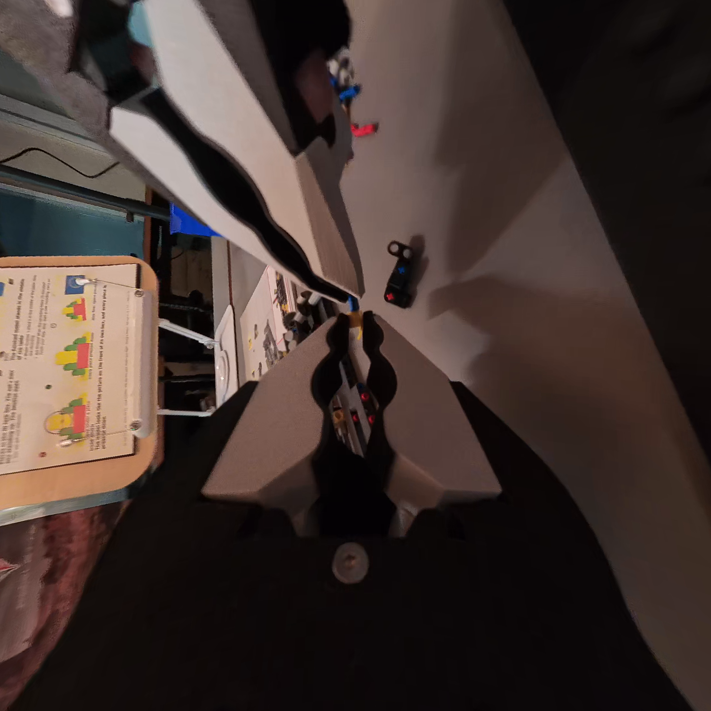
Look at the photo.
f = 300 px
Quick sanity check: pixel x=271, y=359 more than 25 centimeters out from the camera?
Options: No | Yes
Yes
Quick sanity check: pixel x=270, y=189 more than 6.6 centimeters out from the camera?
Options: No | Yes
Yes
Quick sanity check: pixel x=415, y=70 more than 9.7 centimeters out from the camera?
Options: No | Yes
Yes
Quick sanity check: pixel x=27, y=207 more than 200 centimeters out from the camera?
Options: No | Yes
Yes
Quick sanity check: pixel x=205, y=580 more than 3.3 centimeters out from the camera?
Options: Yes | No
Yes
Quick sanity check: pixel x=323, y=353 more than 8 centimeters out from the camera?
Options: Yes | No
Yes
